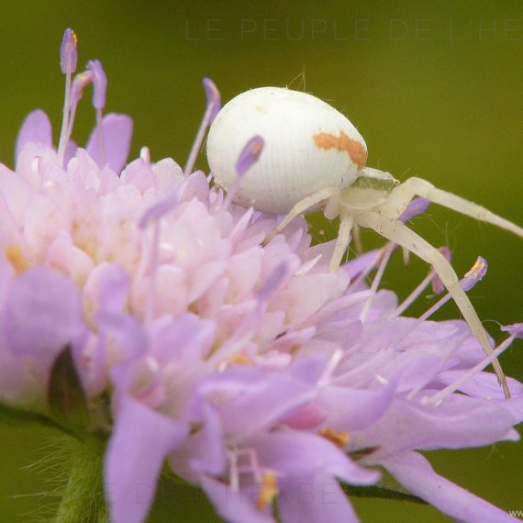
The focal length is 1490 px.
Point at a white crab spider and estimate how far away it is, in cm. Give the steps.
Location: (328, 181)
Edge pixels: (221, 109), (507, 390)
Span in pixels = √((507 - 221)² + (390 - 109)²) = 401 px
True span ≈ 1.7 cm
Depth = focal length · true span / span in pixels = 1490 · 1.7 / 401 = 6.3 cm
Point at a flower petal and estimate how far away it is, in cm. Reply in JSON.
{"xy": [42, 314], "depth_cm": 5.1}
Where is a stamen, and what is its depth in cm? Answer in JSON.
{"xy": [67, 71], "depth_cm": 6.8}
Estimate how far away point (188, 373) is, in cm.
5.3
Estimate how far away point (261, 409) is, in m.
0.052
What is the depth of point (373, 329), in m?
0.064
